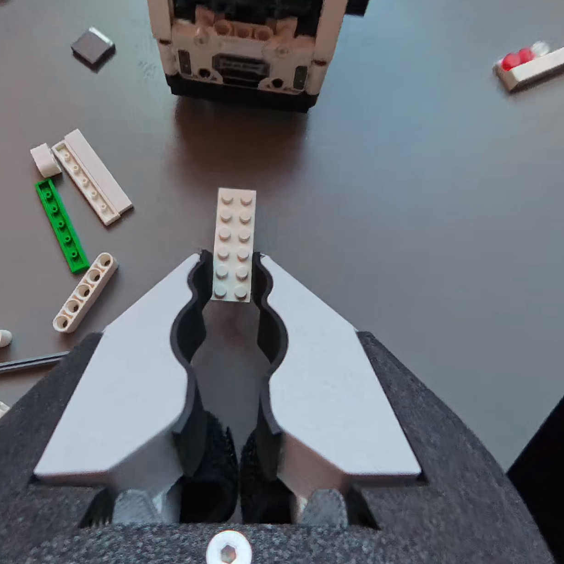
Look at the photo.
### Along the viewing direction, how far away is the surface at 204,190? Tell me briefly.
Close to 176 millimetres.

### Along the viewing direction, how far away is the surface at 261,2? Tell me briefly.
Close to 143 millimetres.

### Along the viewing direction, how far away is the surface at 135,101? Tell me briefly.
Close to 181 millimetres.

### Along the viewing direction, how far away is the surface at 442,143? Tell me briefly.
Close to 198 millimetres.

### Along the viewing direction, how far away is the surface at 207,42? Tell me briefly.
Close to 148 millimetres.

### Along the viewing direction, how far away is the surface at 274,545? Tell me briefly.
Close to 49 millimetres.

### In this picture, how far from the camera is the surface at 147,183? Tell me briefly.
Roughly 173 millimetres from the viewpoint.

